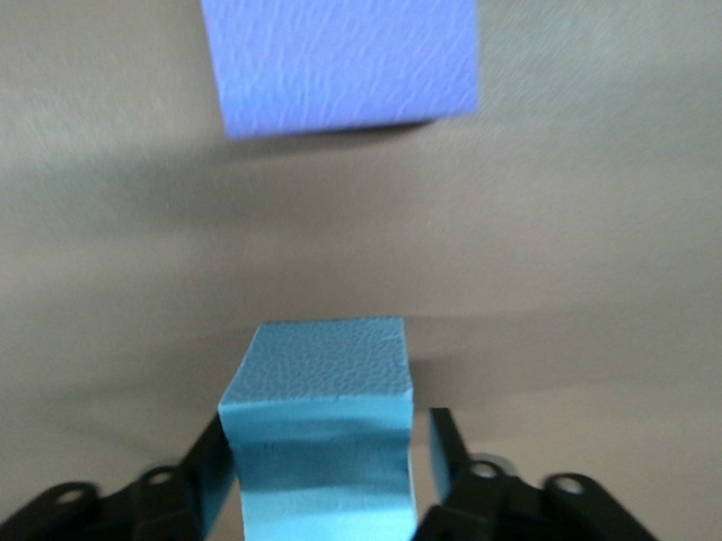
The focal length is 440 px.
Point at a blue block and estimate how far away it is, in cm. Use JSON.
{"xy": [327, 366], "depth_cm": 13.6}
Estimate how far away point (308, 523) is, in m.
0.131
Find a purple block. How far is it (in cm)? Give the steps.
Location: (340, 62)
Opposite edges: (213, 69), (477, 65)
Apparent span = √((477 − 213)² + (69 − 65)²) = 264 px
True span ≈ 5.5 cm
Depth = focal length × true span / apparent span = 440 × 5.5 / 264 = 9.2 cm
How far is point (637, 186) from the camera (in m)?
0.157
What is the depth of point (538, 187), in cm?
15.7
